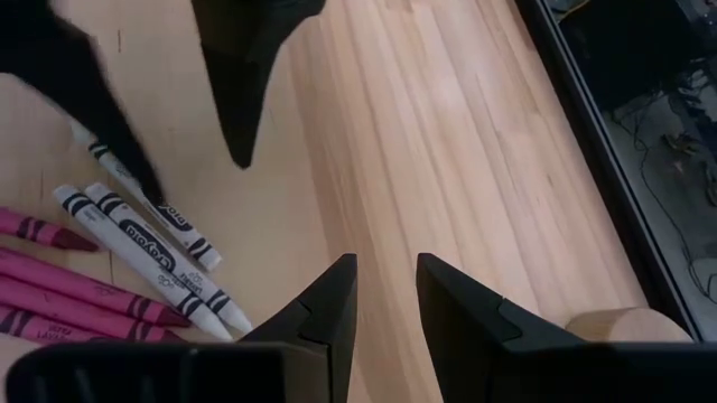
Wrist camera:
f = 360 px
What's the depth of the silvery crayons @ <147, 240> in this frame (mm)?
It's 152 mm away.

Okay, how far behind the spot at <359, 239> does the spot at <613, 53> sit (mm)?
1622 mm.

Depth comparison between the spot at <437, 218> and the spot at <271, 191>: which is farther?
Looks like the spot at <437, 218>.

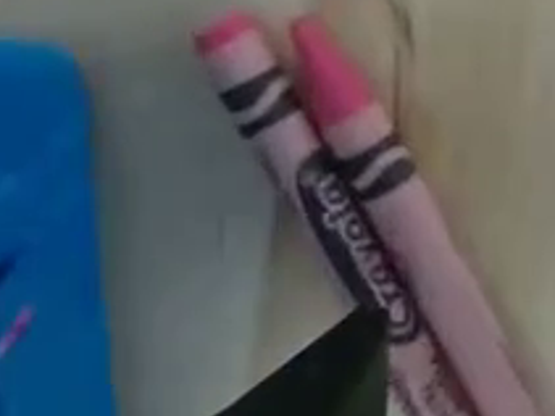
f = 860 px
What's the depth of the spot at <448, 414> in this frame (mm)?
It's 118 mm away.

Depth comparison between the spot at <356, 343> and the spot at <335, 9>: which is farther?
Looks like the spot at <335, 9>.

